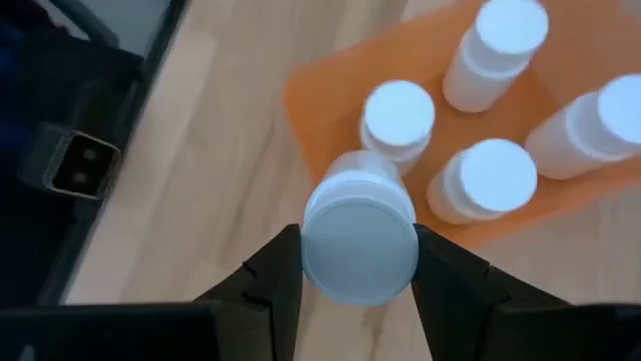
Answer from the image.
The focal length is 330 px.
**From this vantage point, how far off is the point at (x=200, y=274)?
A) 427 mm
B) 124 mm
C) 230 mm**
C

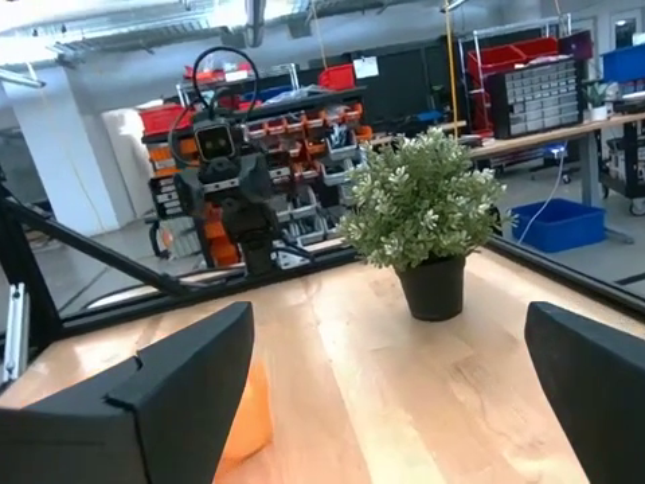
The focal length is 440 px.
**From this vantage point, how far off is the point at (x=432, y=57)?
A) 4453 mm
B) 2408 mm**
A

